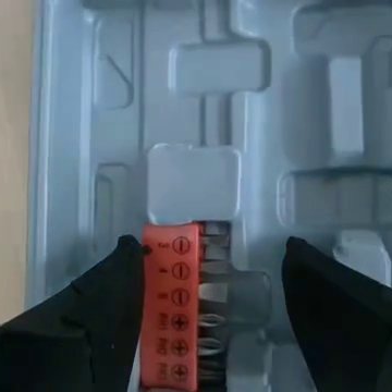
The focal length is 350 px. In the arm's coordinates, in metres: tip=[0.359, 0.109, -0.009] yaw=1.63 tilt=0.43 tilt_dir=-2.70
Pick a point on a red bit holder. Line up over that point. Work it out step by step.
Red bit holder: at (171, 316)
Where the gripper would land: (218, 257)
Gap right in the image ≈ -0.012 m
Gap up in the image ≈ -0.014 m
Image right, in the arm's axes = (cos(yaw), sin(yaw)) = (cos(1.63), sin(1.63)) = (-0.059, 0.998)
Image up, in the arm's axes = (-sin(yaw), cos(yaw)) = (-0.998, -0.059)
Move = gap right × image right + gap up × image up = -0.012 × (-0.059, 0.998) + (-0.014) × (-0.998, -0.059) = (0.015, -0.011) m
New position = tip + move = (0.359, 0.109) + (0.015, -0.011) = (0.374, 0.098) m
Distance to move = √(0.015² + (-0.011)²) = 0.019 m
Lined up before moving (within 0.02 m)? 0.019 < 0.02, so yes
